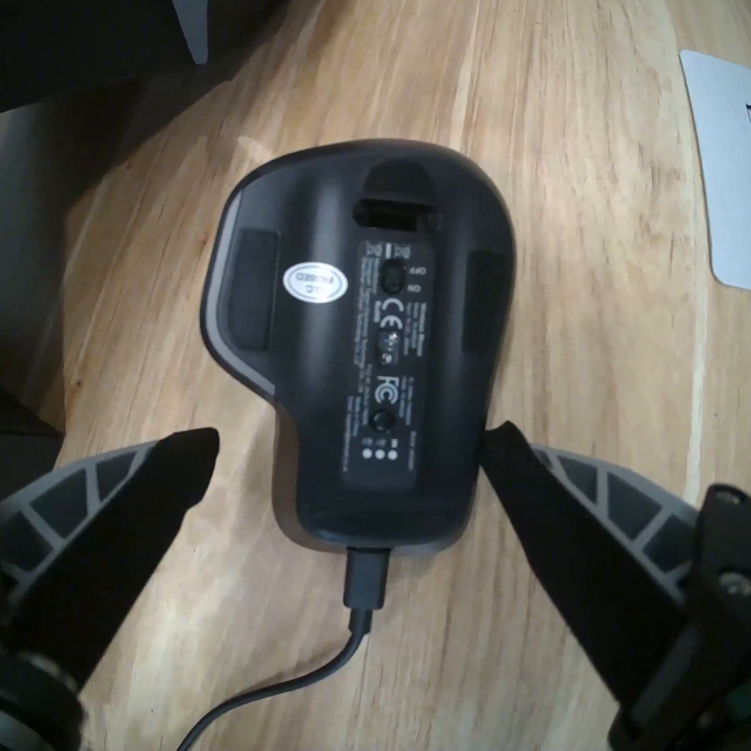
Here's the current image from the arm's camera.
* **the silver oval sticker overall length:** 0.017 m
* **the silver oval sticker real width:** 0.010 m
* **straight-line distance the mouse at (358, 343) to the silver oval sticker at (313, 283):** 0.019 m
